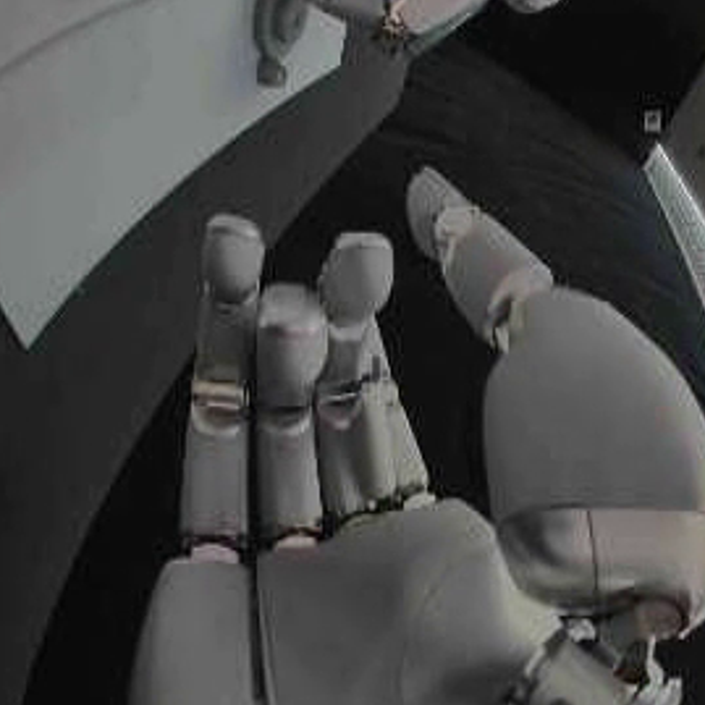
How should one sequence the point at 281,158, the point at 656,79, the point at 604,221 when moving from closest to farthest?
the point at 281,158, the point at 604,221, the point at 656,79

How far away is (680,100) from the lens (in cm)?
168.6

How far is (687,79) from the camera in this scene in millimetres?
1551

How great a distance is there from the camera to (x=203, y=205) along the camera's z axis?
287mm

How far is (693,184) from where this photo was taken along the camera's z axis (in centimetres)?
151.3

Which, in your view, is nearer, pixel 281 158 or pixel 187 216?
pixel 187 216

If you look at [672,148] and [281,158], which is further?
[672,148]

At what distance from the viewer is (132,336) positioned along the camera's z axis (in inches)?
10.38

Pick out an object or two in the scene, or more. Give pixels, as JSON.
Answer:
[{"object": "white task board", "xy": [53, 17]}]

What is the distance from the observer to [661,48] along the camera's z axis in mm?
1527

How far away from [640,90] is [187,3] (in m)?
3.251

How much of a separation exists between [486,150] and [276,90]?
156.7 cm

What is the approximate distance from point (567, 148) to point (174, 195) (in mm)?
2414

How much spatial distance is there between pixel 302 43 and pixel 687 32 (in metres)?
3.113

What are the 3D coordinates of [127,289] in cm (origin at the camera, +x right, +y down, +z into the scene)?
(-16.9, -3.1, 23.9)

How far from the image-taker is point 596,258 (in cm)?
124.5

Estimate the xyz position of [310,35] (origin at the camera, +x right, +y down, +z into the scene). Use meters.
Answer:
(-0.054, -0.244, 0.294)

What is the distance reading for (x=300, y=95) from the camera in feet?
1.163
